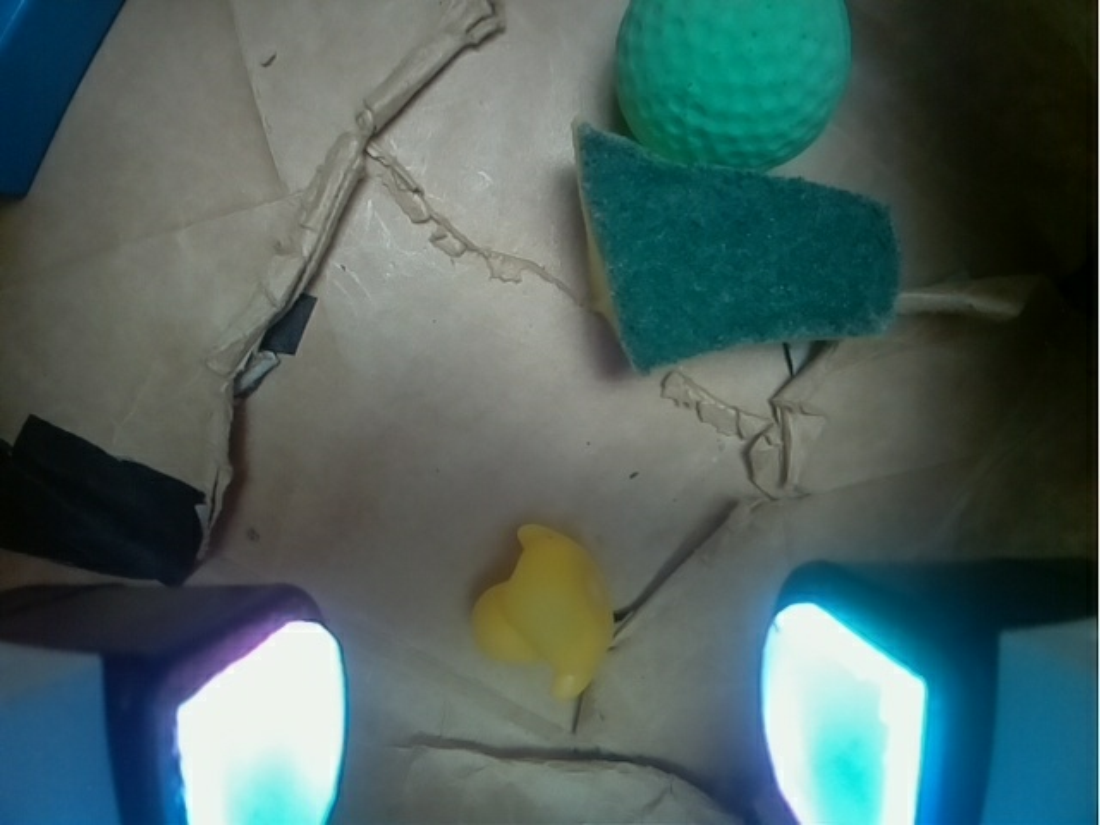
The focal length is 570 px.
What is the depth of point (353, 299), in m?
0.12
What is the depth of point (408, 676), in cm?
13.5
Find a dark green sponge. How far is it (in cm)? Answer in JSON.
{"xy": [741, 268], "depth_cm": 9.5}
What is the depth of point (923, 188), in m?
0.12
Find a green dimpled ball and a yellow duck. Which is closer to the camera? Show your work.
Green dimpled ball: at (734, 78), depth ≈ 8.2 cm
Yellow duck: at (545, 614), depth ≈ 11.2 cm
Depths: 8.2 < 11.2
Closer to the camera: green dimpled ball
